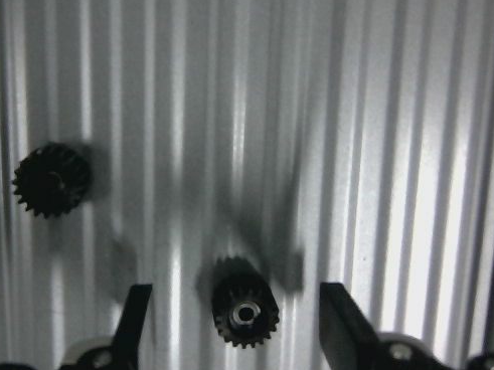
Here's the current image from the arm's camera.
Prompt: Give the fingertip-relative position of the ribbed tray near (441, 48), gripper frame. I need it in centimeters. Round it. Use a full sentence.
Response: In the end effector's own frame, reaching the ribbed tray near (441, 48) takes a move of 7 cm to the right, 9 cm up and 0 cm forward.

